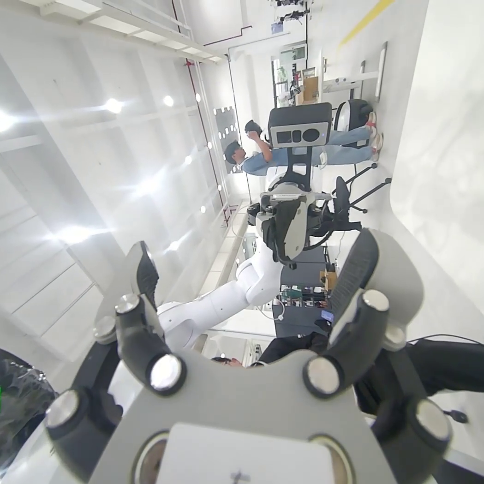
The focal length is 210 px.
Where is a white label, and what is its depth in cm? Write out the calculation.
Pixel: (201, 456)
Opposite edges: (164, 455), (330, 455)
Size in pixels = 330 - 164 = 166 px
Real size ~ 3.6 cm
Depth = focal length * real size / size in pixels = 210 * 3.6 / 166 = 4.6 cm
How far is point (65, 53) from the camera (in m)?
3.146
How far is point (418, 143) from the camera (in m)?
0.311
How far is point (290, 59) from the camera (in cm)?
507.7
